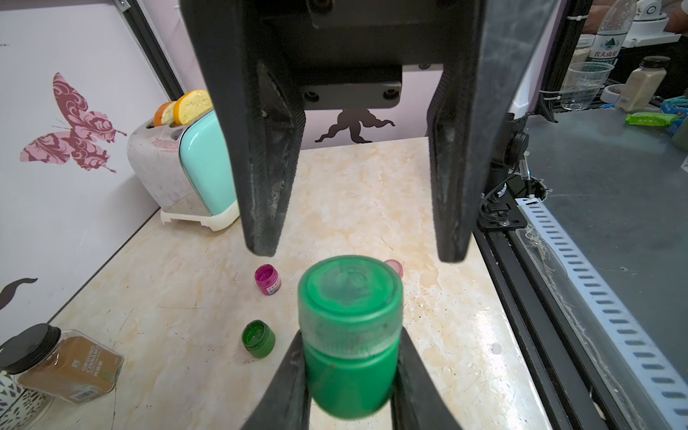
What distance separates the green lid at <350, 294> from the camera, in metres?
0.070 m
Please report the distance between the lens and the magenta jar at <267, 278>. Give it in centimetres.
37.2 cm
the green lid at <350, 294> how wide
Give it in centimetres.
3.0 cm
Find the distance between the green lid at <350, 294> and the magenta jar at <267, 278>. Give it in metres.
0.336 m
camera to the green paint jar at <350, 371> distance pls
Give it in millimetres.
66 mm
